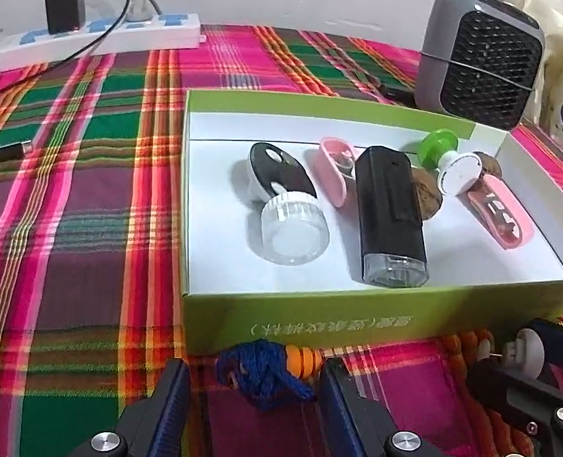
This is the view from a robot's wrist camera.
[request] What's the distance from my viewpoint to point (312, 446) (centimetres)? Reply in plain English.
[reply] 11.0cm.
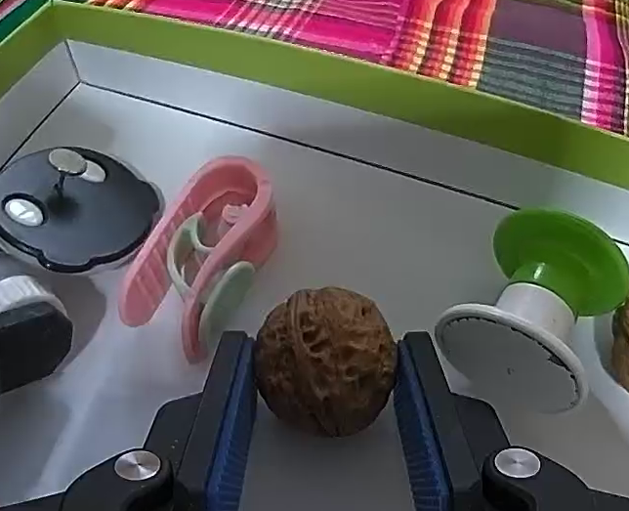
[request] What's the distance from my viewpoint to point (184, 285) (centimetres)? Reply in plain English.
[reply] 13.1cm.
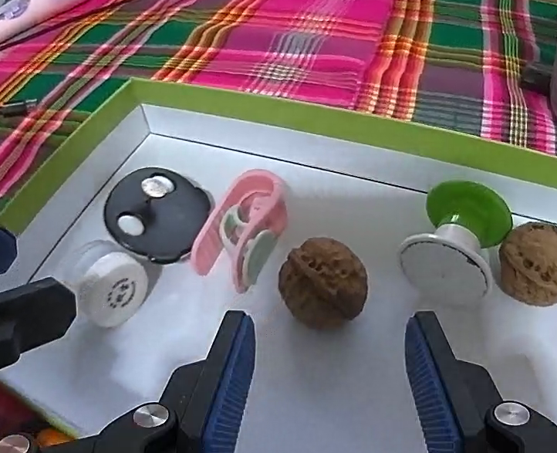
[request] What's the distance from my viewpoint to point (541, 451) (centimetres)? Reply in plain English.
[reply] 6.4cm.
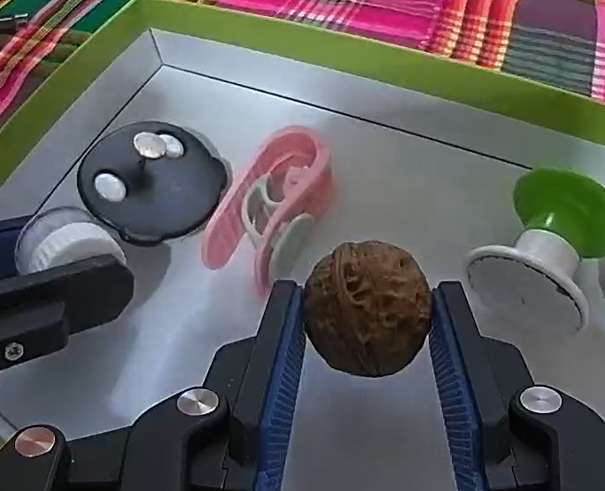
[request] What's the distance from my viewpoint to point (143, 0) (centimetres)? Reply in plain English.
[reply] 17.9cm.
